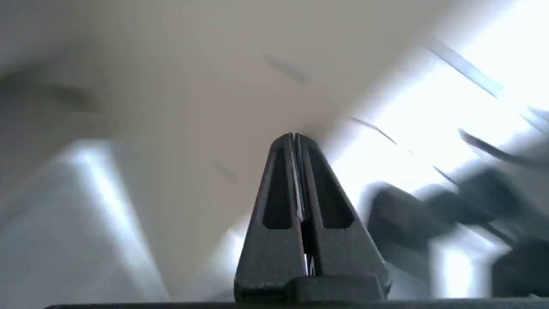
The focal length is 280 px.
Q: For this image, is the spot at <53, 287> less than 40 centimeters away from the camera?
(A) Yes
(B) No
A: (B) No
